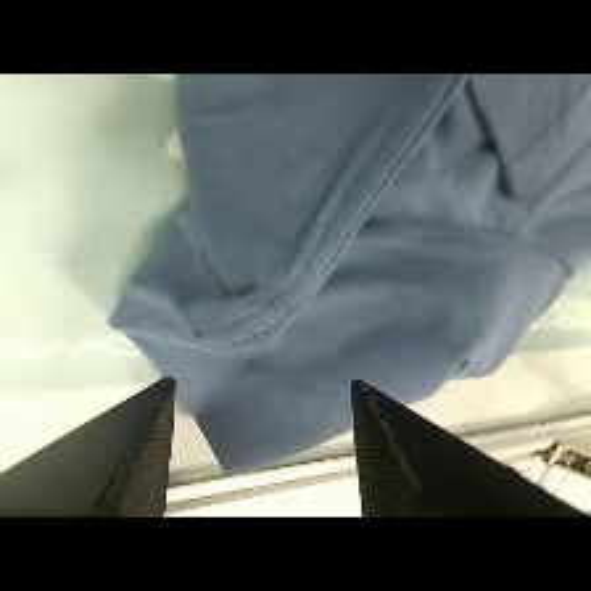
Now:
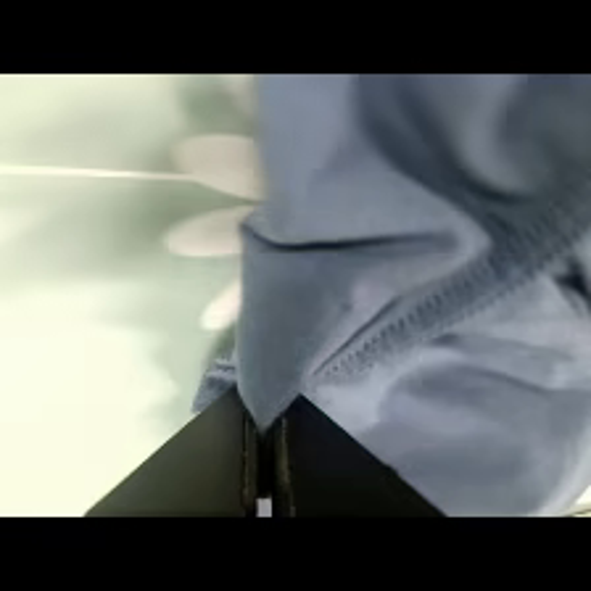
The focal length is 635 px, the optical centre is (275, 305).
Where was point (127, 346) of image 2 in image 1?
[98, 164]
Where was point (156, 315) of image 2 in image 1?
[125, 132]
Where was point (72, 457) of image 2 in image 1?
[44, 287]
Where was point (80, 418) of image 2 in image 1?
[53, 241]
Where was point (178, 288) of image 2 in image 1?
[144, 106]
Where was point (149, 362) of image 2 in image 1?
[117, 185]
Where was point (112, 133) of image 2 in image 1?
out of view
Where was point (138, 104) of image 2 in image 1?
out of view
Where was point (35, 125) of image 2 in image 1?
out of view
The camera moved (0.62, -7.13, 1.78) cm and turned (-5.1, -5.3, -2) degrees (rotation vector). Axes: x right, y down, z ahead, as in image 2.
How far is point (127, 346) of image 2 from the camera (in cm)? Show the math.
Match in image 1: (98, 164)
Lens distortion: small
Corrected for the turn = (98, 164) rotated by (5.1, 5.3, 2) degrees = (162, 102)
Shift in y = 102 − 346 = -244 px
Pixels from centre = 102 − 305 = -203 px
Depth = (focal length × move down − pixels from centre × move ahead) ÷ shift = (635 × (-7.13) − (-203) × 1.78) ÷ (-244) = (-4527.55 − (-361.34)) ÷ (-244) = -4166.21 ÷ (-244) = 17.1 cm
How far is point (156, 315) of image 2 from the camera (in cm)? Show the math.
Match in image 1: (125, 132)
Lens distortion: small
Corrected for the turn = (125, 132) rotated by (5.1, 5.3, 2) degrees = (190, 69)
Shift in y = 69 − 315 = -246 px
Pixels from centre = 69 − 305 = -236 px
Depth = (focal length × move down − pixels from centre × move ahead) ÷ shift = (635 × (-7.13) − (-236) × 1.78) ÷ (-246) = (-4527.55 − (-420.08)) ÷ (-246) = -4107.47 ÷ (-246) = 16.7 cm
